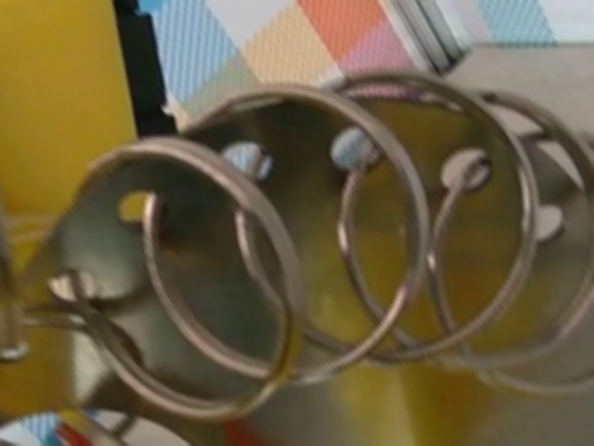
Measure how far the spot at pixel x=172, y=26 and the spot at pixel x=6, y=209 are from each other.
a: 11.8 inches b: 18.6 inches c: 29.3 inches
c
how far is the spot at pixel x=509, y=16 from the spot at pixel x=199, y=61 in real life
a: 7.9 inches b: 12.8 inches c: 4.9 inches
b
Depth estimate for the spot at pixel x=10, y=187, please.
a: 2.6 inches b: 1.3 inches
a
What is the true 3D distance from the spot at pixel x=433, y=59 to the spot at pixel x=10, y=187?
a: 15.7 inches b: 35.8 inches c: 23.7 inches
b
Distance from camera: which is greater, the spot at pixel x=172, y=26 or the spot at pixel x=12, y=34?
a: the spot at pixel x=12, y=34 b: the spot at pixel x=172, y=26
b
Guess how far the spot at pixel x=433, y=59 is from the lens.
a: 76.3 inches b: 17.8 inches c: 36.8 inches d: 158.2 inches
c
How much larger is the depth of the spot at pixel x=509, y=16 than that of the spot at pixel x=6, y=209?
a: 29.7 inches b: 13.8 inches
a
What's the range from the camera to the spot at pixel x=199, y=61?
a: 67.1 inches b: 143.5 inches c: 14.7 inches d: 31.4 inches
d
